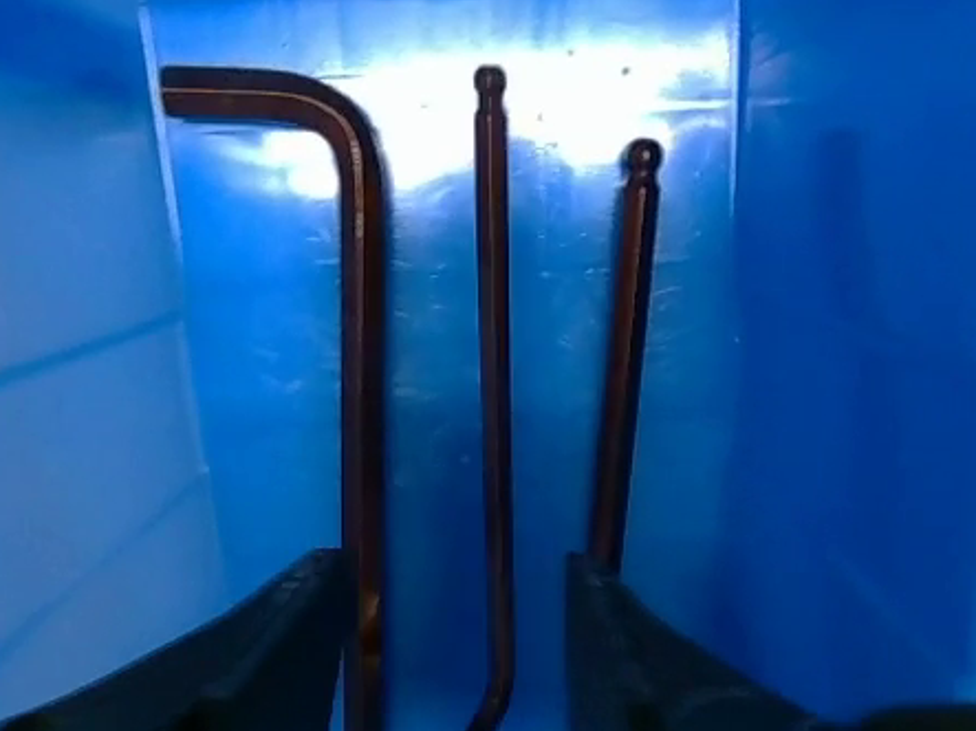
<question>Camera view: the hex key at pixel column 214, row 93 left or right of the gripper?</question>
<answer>Left</answer>
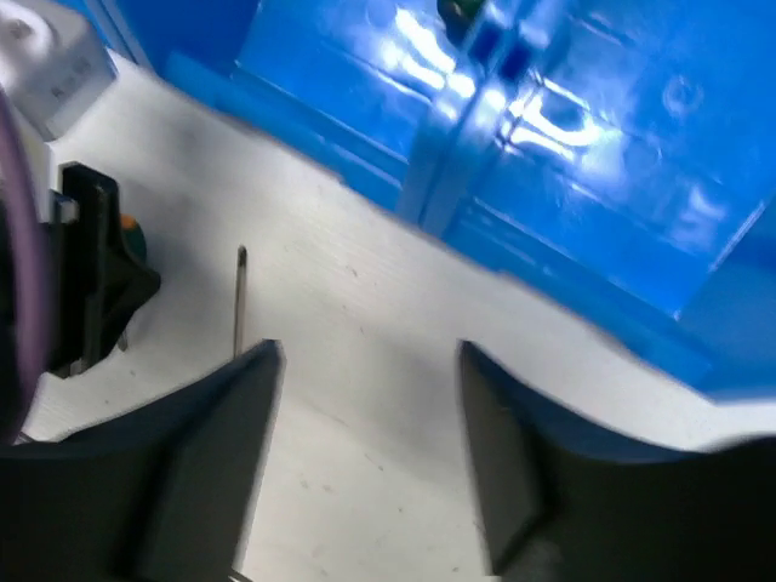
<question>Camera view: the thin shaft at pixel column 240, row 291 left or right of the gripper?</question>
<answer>Left</answer>
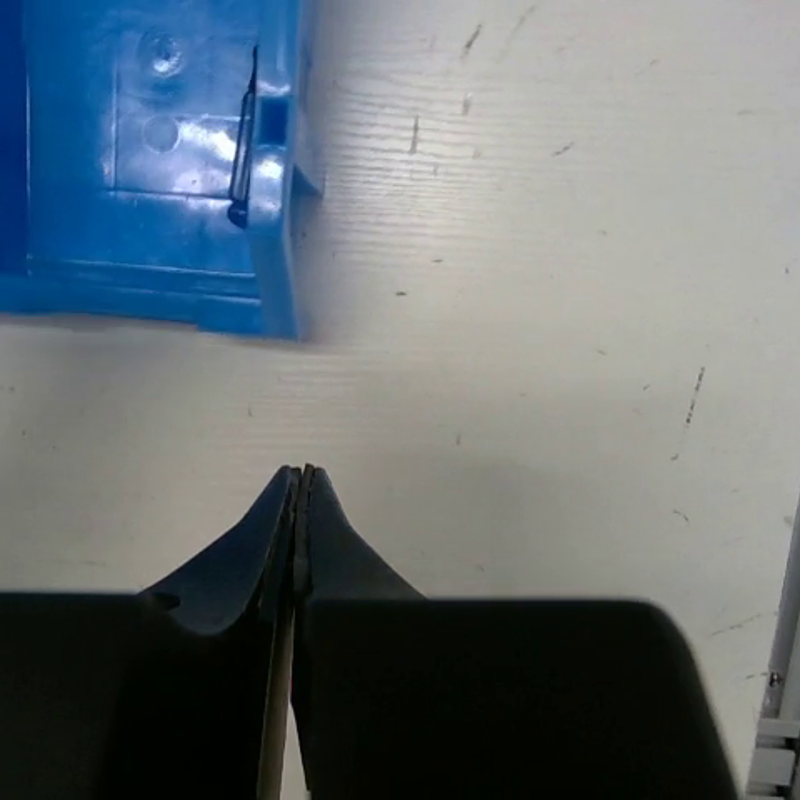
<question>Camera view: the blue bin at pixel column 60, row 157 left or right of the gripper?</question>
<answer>Left</answer>
